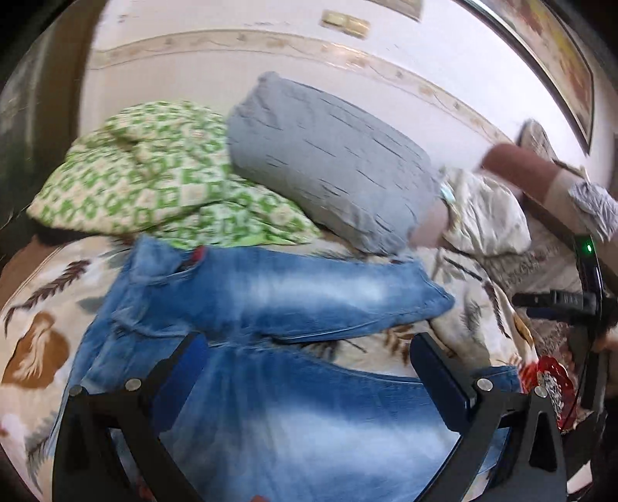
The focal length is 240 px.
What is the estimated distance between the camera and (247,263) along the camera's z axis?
1.146ft

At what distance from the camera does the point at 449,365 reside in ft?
0.25

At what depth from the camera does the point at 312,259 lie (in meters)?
0.40

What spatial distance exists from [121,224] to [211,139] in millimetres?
262

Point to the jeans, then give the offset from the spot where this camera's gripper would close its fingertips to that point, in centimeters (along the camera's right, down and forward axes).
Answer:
[278,293], offset (-4.0, 0.4, 20.0)

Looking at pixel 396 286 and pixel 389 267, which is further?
pixel 389 267

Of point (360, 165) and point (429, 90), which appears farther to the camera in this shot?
point (429, 90)

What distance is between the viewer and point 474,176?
67.2 centimetres

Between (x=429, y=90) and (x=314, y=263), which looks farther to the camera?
(x=429, y=90)

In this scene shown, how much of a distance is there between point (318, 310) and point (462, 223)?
2.040 ft

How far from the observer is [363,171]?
0.49m

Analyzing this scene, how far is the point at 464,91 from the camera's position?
2.091ft

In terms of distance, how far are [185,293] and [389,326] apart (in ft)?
1.00

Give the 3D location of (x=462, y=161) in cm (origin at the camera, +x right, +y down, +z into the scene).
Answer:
(70.5, -47.2, 83.2)

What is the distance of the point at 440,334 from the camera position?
0.36 metres

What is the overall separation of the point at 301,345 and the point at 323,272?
0.445ft

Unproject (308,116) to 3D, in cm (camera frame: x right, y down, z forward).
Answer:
(0.3, -36.2, 49.8)

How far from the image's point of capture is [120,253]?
0.32 m
